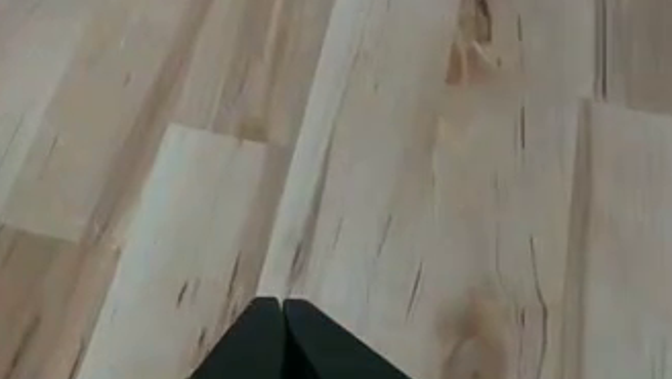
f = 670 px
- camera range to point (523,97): 23.9 centimetres
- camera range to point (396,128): 22.9 centimetres
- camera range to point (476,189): 22.1 centimetres
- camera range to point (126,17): 24.2 centimetres
